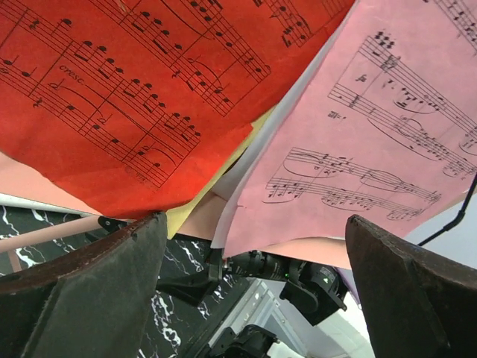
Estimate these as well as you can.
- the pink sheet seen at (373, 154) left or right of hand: Right.
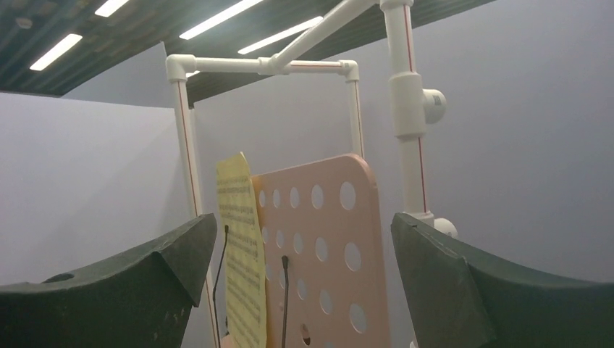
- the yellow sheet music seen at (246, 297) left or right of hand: Left.
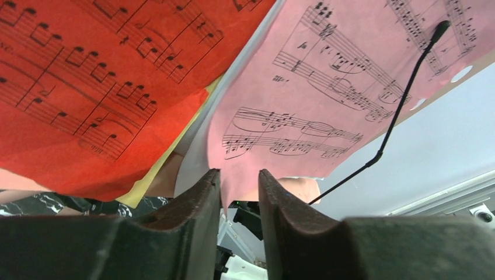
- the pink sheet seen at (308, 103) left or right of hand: Right.
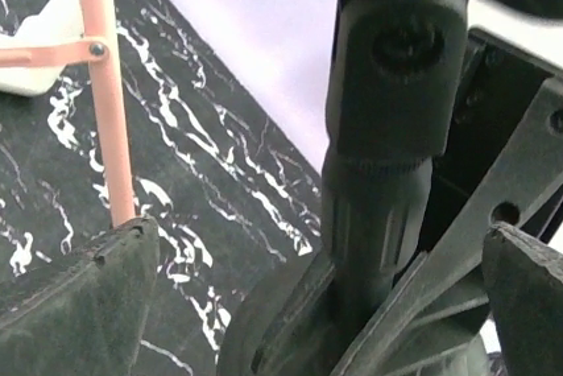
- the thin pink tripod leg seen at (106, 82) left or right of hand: Left.
